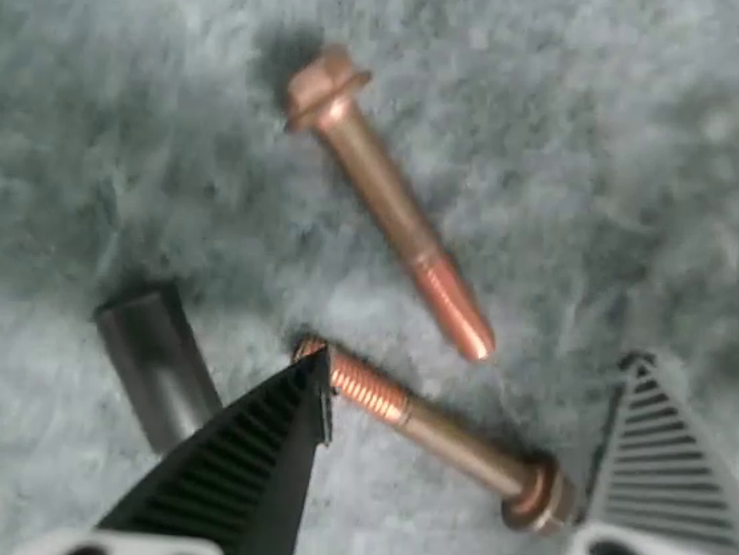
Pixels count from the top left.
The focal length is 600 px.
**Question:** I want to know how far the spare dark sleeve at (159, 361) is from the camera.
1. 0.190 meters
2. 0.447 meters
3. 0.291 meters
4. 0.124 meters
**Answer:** 4

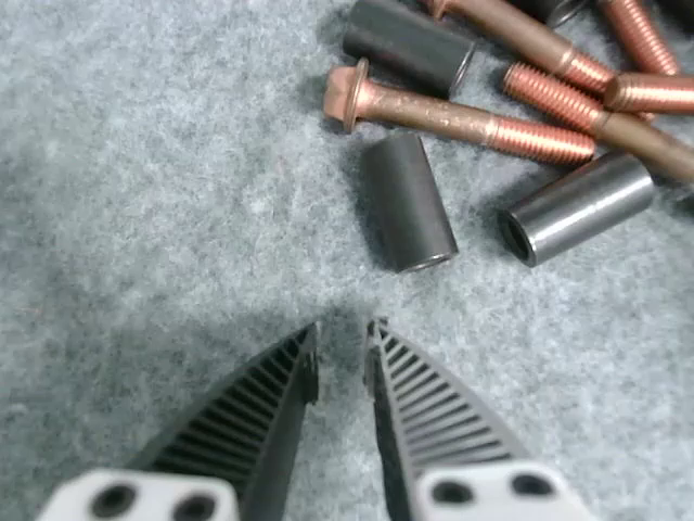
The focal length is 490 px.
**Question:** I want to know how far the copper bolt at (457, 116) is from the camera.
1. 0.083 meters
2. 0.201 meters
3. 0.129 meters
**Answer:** 3

